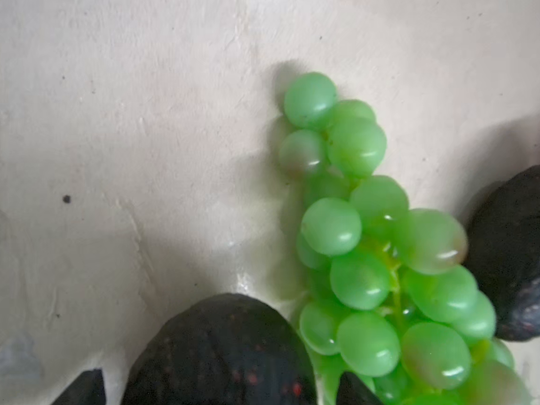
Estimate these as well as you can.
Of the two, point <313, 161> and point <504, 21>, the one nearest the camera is point <313, 161>.
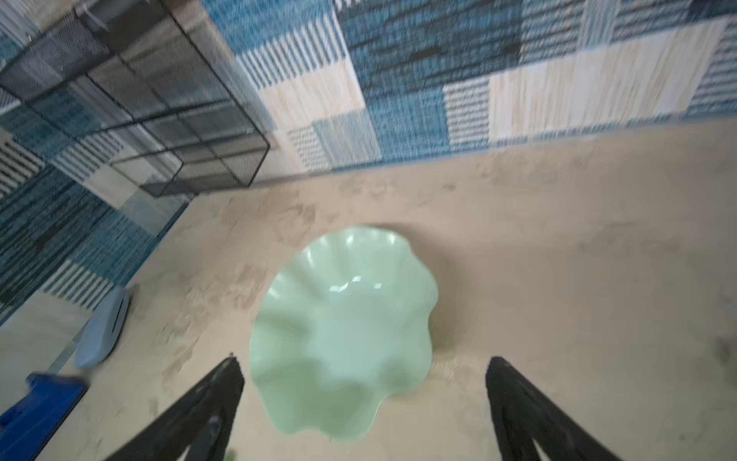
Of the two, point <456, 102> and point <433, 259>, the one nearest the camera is point <433, 259>.
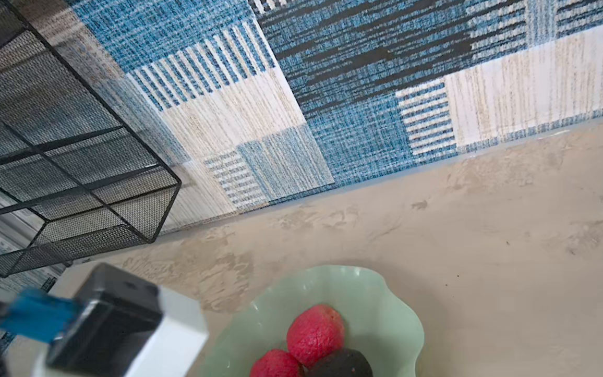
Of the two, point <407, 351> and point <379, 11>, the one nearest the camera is point <407, 351>.
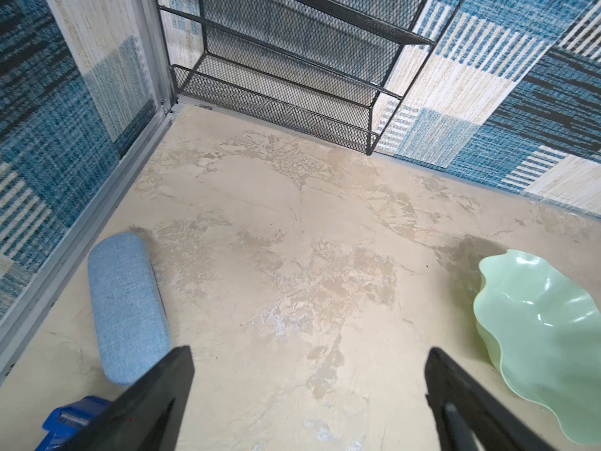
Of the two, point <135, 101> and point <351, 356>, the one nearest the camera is point <351, 356>.
